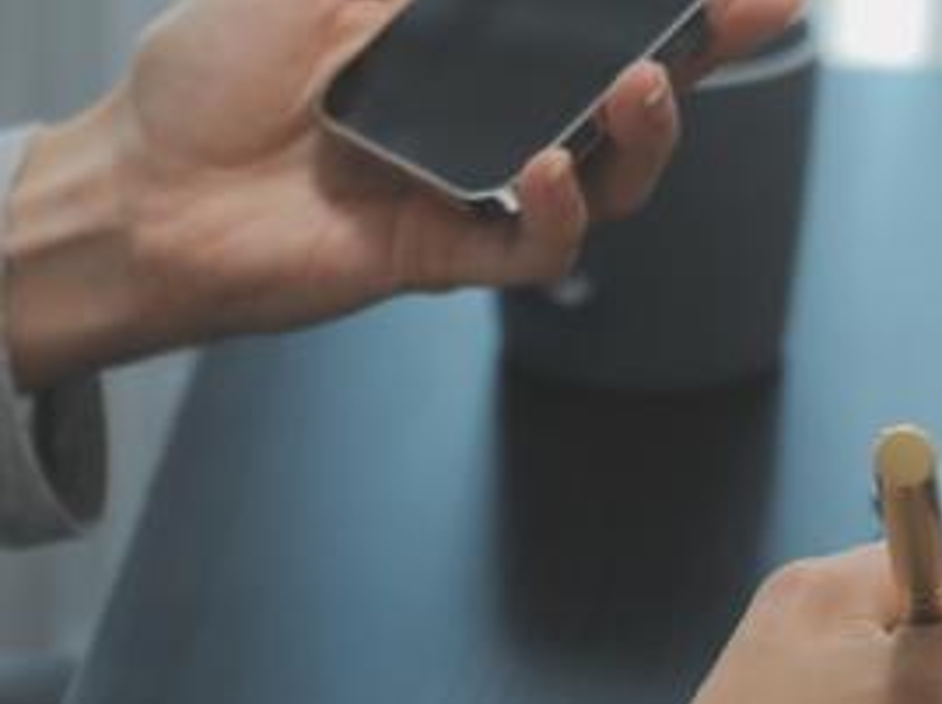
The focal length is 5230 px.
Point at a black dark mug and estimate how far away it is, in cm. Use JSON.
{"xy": [691, 246], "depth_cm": 122.1}
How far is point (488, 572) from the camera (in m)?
1.148
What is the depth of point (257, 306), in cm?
118.7
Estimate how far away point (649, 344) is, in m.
1.234
